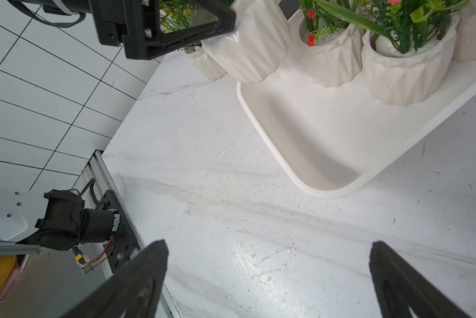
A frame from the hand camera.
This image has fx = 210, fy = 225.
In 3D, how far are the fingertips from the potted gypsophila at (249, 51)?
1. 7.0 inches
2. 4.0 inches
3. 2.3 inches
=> 1
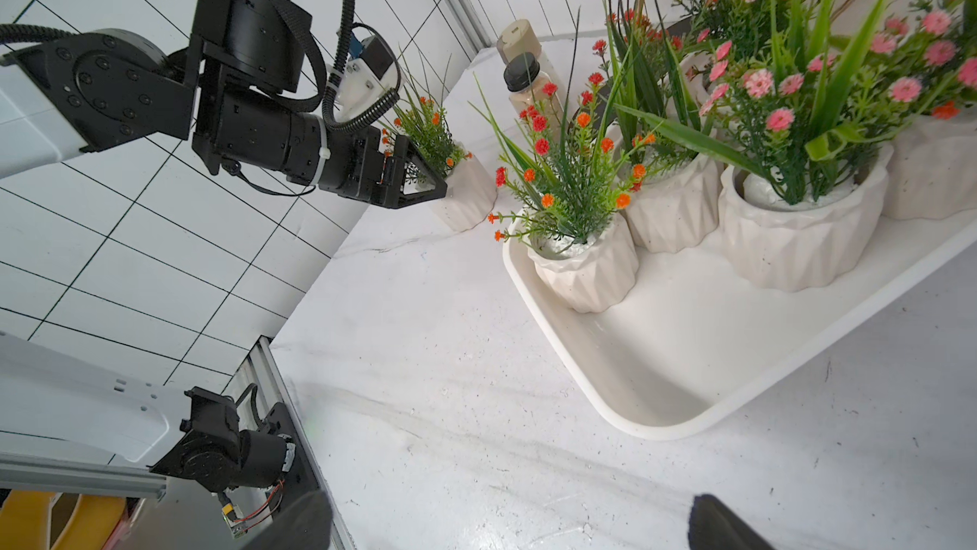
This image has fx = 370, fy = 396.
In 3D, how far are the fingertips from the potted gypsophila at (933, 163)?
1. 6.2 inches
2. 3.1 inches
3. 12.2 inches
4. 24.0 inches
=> 3
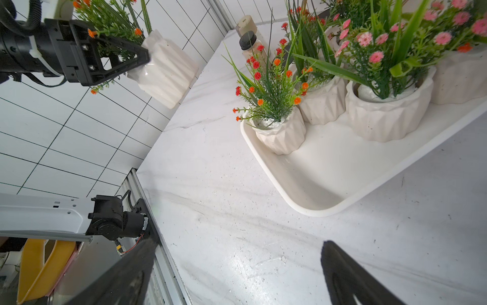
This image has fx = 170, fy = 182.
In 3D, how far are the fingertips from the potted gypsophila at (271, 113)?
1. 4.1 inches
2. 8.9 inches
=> 2
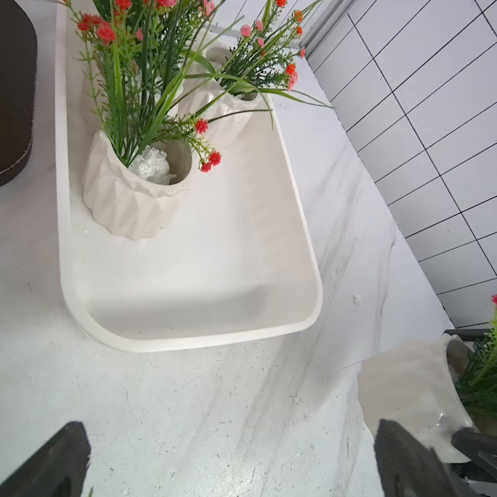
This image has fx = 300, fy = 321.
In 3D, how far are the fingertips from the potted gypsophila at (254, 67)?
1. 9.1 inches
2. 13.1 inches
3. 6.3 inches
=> 2
